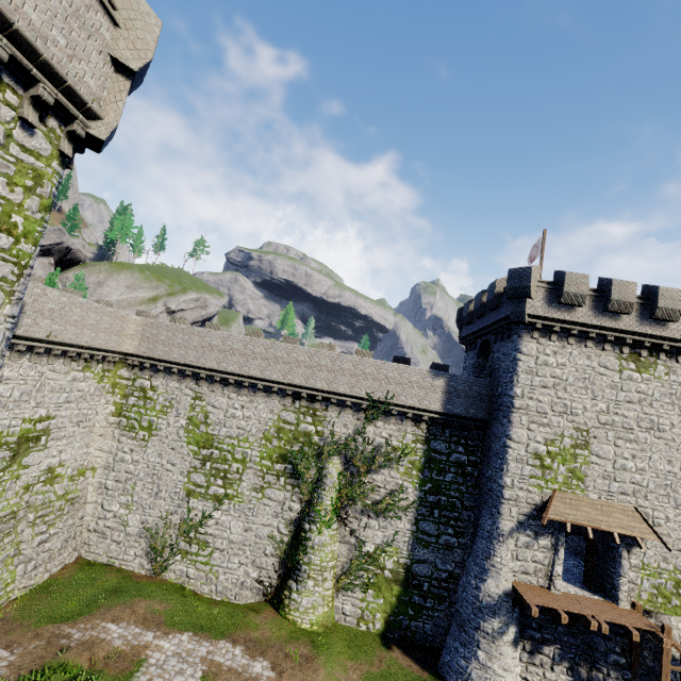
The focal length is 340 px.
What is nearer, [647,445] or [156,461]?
[647,445]

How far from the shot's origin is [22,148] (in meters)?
7.36

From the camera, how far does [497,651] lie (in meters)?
17.1

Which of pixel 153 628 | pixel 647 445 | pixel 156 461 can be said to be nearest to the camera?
pixel 153 628

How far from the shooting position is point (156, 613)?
18.2 meters

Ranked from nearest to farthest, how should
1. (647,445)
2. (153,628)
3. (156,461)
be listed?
(153,628)
(647,445)
(156,461)

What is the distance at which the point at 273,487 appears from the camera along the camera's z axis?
22031mm

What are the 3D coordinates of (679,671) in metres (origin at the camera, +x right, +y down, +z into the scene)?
(16.76, 16.40, 16.84)

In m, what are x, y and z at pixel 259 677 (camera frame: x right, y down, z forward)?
(-3.80, 15.72, 15.90)

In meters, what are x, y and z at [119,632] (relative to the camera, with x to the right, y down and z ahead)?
(-10.72, 14.18, 16.53)

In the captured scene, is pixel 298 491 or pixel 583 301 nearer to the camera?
pixel 583 301

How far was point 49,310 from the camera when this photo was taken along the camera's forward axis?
17094 mm

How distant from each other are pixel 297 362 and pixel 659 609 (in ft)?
77.1

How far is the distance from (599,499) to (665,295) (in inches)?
464

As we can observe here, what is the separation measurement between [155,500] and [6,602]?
7435 mm

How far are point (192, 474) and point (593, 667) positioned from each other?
2449cm

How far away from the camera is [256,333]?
27406 millimetres

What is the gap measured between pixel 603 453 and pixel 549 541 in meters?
5.60

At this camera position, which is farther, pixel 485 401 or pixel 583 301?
pixel 485 401

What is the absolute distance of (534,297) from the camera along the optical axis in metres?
19.6

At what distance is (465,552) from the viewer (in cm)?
2103

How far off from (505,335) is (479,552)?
498 inches

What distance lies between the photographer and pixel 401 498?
21.3 meters
